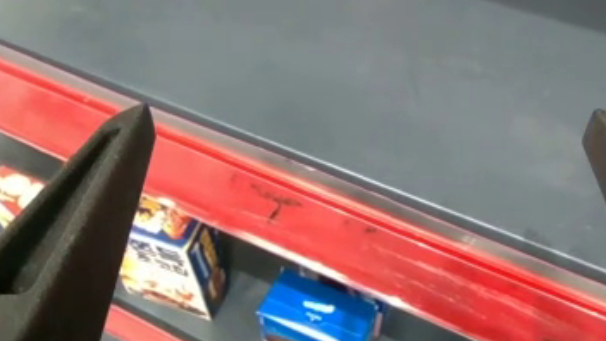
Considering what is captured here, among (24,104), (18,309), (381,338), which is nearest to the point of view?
(18,309)

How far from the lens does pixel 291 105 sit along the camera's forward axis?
0.270m

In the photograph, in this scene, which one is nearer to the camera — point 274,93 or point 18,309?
point 18,309

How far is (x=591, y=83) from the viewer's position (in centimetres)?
27.0

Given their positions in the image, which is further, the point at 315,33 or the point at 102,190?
the point at 315,33

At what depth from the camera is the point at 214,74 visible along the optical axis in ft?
0.930

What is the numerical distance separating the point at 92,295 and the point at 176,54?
0.219 metres

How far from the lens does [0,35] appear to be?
0.306 metres

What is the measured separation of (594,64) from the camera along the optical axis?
0.278 m

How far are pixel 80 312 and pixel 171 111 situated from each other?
19.4 cm

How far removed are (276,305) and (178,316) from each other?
16.6 cm

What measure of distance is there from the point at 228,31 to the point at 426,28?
0.351ft

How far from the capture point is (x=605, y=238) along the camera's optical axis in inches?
8.78

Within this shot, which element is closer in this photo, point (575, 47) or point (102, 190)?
point (102, 190)

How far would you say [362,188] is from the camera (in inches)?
9.66

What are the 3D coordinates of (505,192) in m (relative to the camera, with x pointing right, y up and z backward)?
(0.088, -0.009, -0.238)

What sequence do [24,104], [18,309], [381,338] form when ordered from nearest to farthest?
[18,309], [24,104], [381,338]

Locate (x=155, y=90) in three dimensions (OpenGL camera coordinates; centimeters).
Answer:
(-7.2, 4.0, -28.0)

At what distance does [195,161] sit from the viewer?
0.285 meters

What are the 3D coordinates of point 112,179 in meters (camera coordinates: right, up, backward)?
(-0.033, -0.002, -0.100)

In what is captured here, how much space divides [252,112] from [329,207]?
0.191ft

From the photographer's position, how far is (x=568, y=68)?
0.277m
